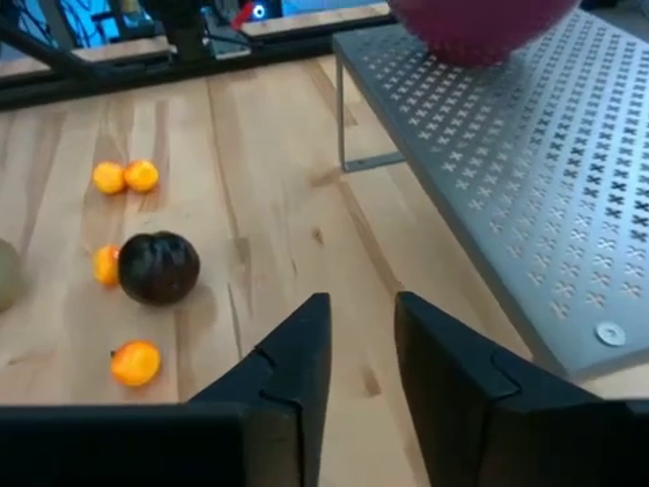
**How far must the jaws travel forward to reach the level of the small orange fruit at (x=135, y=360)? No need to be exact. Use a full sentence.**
The approach depth from the fingertips to the small orange fruit at (x=135, y=360) is about 15 centimeters.

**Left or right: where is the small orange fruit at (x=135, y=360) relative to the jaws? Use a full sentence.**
The side of the gripper that the small orange fruit at (x=135, y=360) is on is the left.

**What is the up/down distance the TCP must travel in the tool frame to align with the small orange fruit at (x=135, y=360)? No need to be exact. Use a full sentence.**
In the gripper's frame, the small orange fruit at (x=135, y=360)'s up/down displacement from the approach line is 12 centimeters down.

